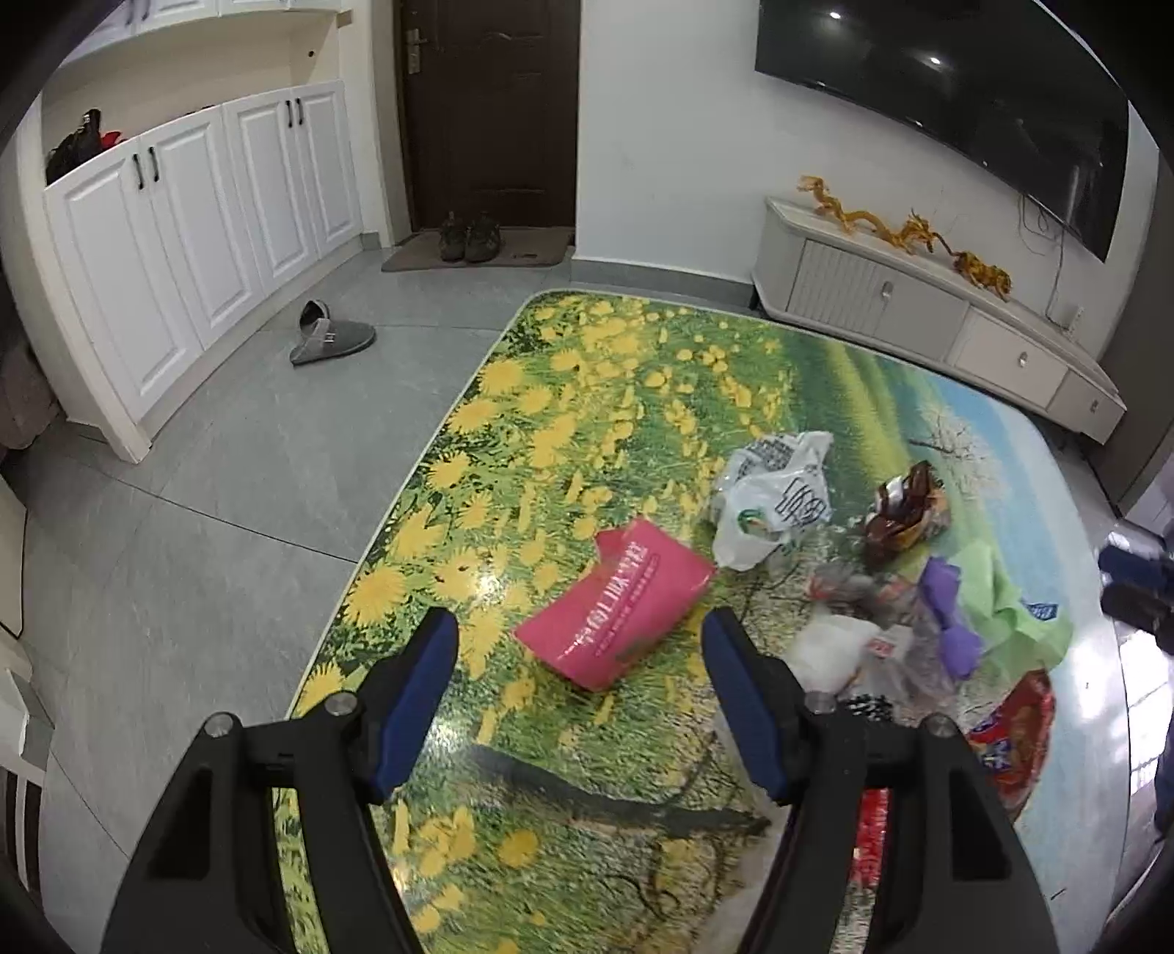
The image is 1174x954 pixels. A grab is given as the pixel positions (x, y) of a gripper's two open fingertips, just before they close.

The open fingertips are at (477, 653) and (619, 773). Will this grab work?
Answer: No

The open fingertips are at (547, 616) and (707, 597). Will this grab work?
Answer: No

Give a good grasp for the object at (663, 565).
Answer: [[569, 574], [672, 667]]

